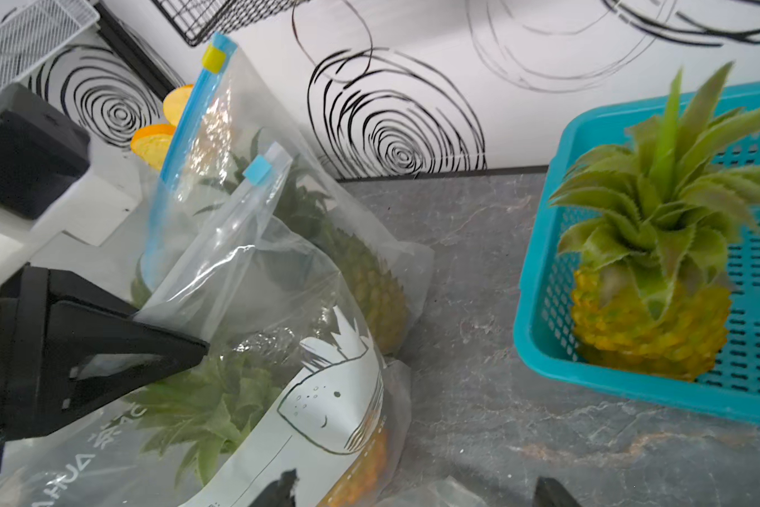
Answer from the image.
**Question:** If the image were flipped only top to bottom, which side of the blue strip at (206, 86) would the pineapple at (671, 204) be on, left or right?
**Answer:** right

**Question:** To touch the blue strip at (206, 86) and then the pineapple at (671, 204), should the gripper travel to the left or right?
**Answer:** right

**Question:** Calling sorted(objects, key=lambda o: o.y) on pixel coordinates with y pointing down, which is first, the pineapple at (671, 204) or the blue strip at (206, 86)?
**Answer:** the blue strip

